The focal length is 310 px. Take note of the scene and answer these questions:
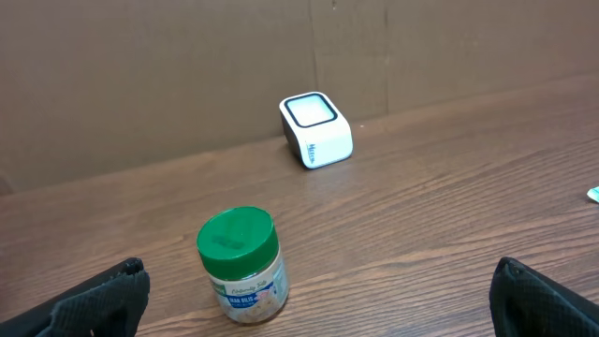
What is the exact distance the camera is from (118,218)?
44.8 cm

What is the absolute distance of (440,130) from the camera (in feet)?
1.80

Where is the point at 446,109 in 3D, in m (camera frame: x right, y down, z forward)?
(0.305, -0.124, 0.633)

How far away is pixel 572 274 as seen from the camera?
10.59 inches

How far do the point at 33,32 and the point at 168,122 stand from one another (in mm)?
242

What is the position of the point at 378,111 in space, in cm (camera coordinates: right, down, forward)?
(16.7, -12.4, 65.5)

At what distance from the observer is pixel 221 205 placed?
440 millimetres

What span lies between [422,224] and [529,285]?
11.28 inches

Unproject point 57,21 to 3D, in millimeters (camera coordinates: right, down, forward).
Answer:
(-393, -240, 486)

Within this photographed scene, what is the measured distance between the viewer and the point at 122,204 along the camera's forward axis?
0.48m

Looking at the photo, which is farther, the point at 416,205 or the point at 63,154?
the point at 63,154

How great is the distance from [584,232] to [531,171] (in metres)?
0.12

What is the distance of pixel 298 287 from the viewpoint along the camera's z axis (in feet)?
0.98

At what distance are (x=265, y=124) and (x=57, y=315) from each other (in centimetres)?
57.7

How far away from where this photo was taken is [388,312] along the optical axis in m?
0.26

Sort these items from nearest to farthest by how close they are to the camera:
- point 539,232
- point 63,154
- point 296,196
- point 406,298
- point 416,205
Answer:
point 406,298, point 539,232, point 416,205, point 296,196, point 63,154

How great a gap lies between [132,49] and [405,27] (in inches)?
19.75

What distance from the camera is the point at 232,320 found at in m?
0.28

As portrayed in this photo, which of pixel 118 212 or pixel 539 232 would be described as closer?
pixel 539 232

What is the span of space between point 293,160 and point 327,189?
0.376 ft

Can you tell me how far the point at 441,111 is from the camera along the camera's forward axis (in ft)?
2.06

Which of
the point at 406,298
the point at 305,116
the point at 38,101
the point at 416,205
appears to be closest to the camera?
the point at 406,298

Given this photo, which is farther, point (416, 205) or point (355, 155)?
point (355, 155)
